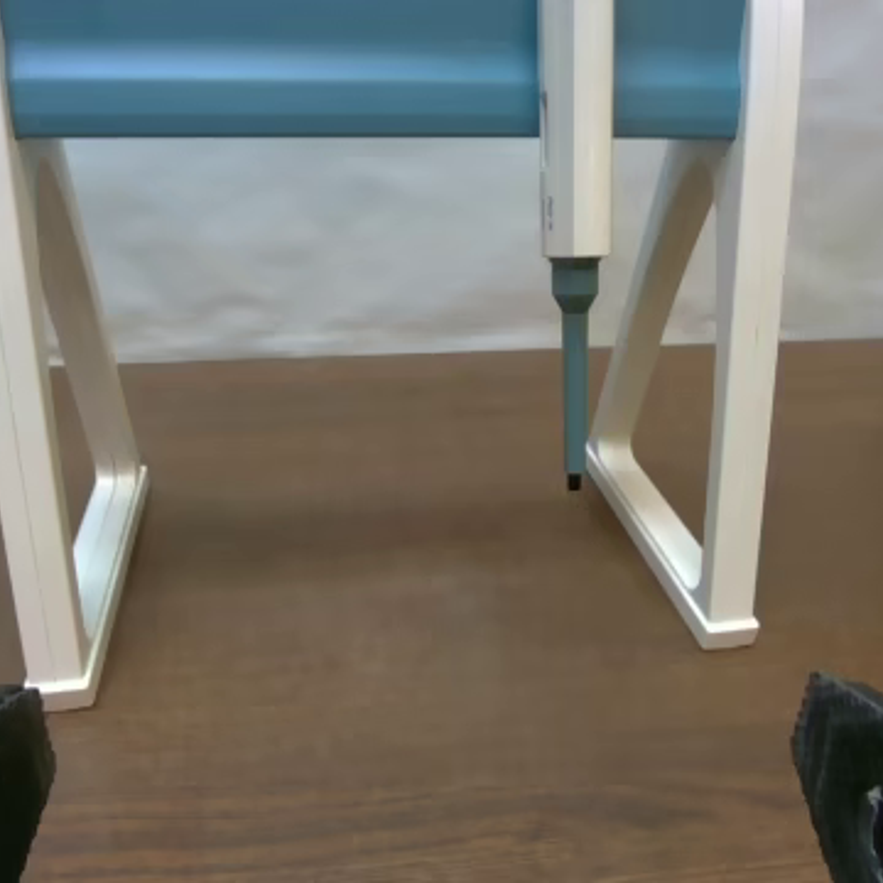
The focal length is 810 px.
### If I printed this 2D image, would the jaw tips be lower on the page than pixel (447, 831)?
No.

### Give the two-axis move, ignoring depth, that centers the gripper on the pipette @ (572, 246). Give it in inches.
Right by 1.8 inches, up by 0.2 inches.

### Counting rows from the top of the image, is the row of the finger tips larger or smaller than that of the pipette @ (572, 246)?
Larger.

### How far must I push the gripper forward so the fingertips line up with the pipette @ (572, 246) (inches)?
8.2 inches.

